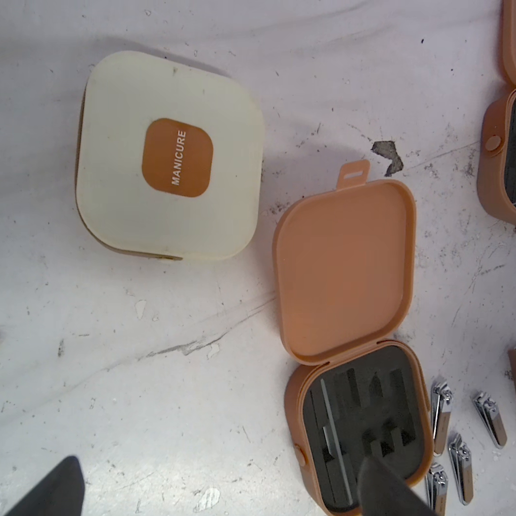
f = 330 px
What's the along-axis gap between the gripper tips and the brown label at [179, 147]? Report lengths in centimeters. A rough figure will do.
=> 15 centimeters
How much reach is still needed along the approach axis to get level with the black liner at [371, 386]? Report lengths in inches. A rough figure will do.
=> 5 inches
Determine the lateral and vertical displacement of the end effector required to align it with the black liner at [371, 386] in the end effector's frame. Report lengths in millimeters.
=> 108 millimeters to the right and 84 millimeters down
